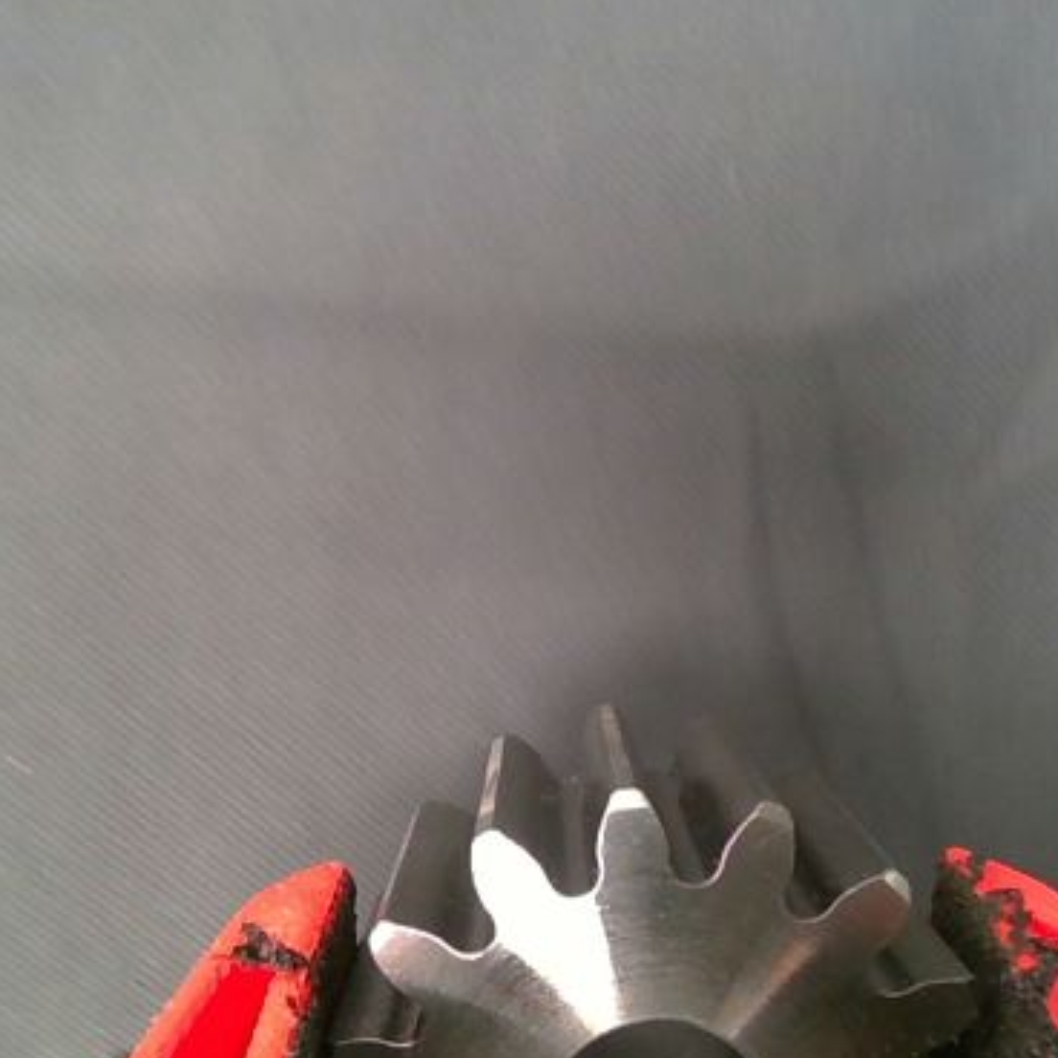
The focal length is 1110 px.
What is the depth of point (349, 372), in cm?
12.7
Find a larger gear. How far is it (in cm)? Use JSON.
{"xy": [651, 1001], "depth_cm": 7.6}
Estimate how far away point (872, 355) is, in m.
0.134
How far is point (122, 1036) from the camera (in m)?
0.139
